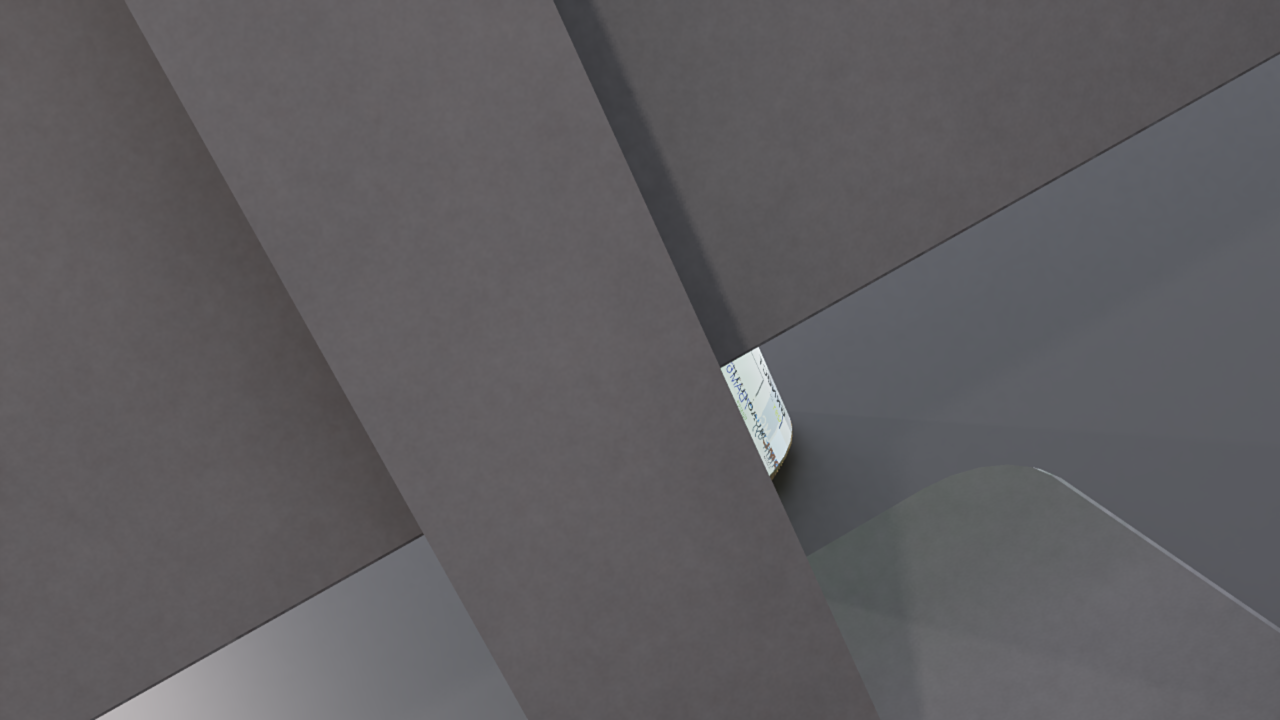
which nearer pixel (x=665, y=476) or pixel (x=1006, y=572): Pixel (x=665, y=476)
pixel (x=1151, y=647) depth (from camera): 37.2 cm
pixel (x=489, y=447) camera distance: 29.2 cm
